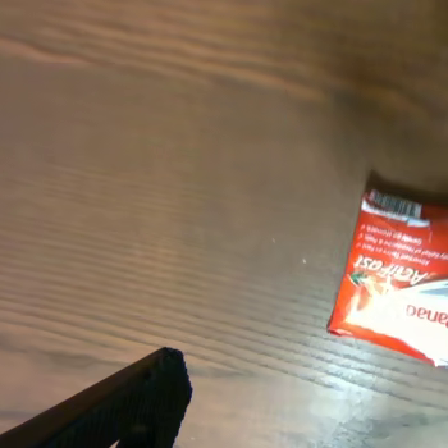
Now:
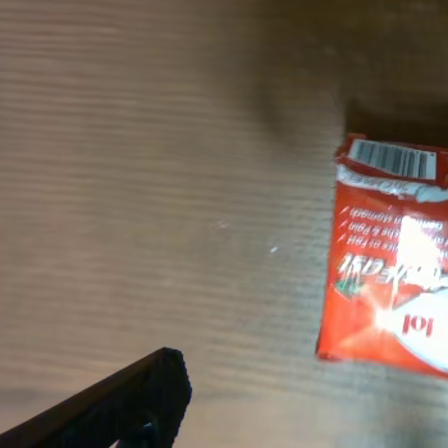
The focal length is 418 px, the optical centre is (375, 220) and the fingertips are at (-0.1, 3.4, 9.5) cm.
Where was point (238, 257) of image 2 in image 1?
[278, 265]
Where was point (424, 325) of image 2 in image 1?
[403, 310]
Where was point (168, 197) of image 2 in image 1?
[240, 217]
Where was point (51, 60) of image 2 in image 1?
[188, 122]
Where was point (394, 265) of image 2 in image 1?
[389, 265]
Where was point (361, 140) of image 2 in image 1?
[376, 190]
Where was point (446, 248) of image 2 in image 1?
[421, 257]
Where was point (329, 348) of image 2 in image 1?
[338, 324]
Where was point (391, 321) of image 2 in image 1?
[382, 305]
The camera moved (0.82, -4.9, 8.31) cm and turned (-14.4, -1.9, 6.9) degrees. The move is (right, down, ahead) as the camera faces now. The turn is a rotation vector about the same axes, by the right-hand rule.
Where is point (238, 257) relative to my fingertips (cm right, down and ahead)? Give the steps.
Same point in image 1: (278, 265)
Lens distortion: small
With the camera's turn undone = (278, 265) rotated by (14.4, 1.9, -6.9) degrees = (292, 170)
Parallax in y = 170 − 257 = -87 px
Pixels from centre = 170 − 220 = -50 px
Depth = (focal length × move down − pixels from centre × move ahead) / parallax = (418 × (-4.9) − (-50) × 8.31) / (-87) = (-2048.2 − (-415.5)) / (-87) = -1632.7 / (-87) = 18.8 cm
Right of the camera = (x − centre x) × depth / focal length = (238 − 375) × 18.8 / 418 = -6.2 cm
Down from the camera = (y − centre y) × depth / focal length = (257 − 220) × 18.8 / 418 = 1.7 cm
From the fingertips = (right, down, depth) − fingertips = (-6.2, 1.7, 18.8) − (-0.1, 3.4, 9.5) = (-6.1, -1.7, 9.3) cm
Would the fingertips close on that exact spot? no
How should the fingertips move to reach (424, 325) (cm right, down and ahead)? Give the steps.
Same point in image 1: (403, 310)
Lens distortion: small
With the camera's turn undone = (403, 310) rotated by (14.4, 1.9, -6.9) degrees = (420, 199)
Parallax in y = 199 − 325 = -126 px
Pixels from centre = 199 − 220 = -21 px
Depth = (focal length × move down − pixels from centre × move ahead) / parallax = (418 × (-4.9) − (-21) × 8.31) / (-126) = (-2048.2 − (-174.51)) / (-126) = -1873.69 / (-126) = 14.9 cm
Right of the camera = (x − centre x) × depth / focal length = (424 − 375) × 14.9 / 418 = 1.7 cm
Down from the camera = (y − centre y) × depth / focal length = (325 − 220) × 14.9 / 418 = 3.7 cm
From the fingertips = (right, down, depth) − fingertips = (1.7, 3.7, 14.9) − (-0.1, 3.4, 9.5) = (1.8, 0.3, 5.4) cm
Would the fingertips close on that exact spot? no
